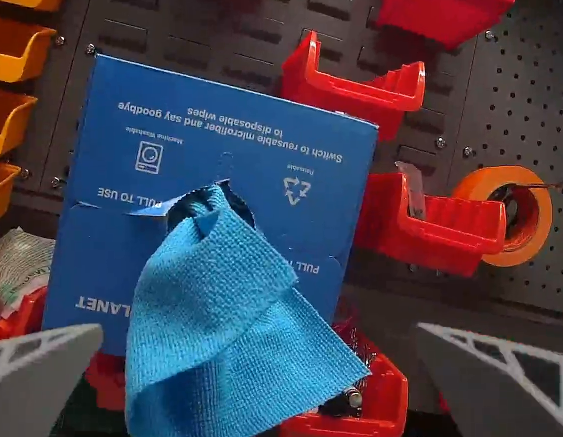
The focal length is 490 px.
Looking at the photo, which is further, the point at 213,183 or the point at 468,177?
the point at 468,177

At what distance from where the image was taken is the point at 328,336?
258 mm

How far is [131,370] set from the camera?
7.72 inches

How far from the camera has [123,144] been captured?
0.939 feet

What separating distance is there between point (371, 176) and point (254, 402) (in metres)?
0.312

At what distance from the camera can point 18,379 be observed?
78mm

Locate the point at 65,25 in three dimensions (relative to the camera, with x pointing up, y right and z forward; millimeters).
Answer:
(212, -238, 505)

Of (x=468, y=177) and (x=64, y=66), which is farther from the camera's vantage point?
(x=468, y=177)

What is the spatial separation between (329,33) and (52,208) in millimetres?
374

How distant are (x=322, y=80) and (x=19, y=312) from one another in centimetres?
30.7

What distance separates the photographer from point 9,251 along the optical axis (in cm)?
44.8

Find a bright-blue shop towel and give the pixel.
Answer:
(227,346)

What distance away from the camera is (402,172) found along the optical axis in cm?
42.5

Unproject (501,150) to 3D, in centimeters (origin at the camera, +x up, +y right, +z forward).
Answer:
(8.4, 27.6, 60.5)

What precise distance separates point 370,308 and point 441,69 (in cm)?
30.1

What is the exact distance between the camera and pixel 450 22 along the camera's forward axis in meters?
0.507

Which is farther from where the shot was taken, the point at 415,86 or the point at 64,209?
the point at 415,86

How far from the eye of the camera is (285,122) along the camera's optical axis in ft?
0.991
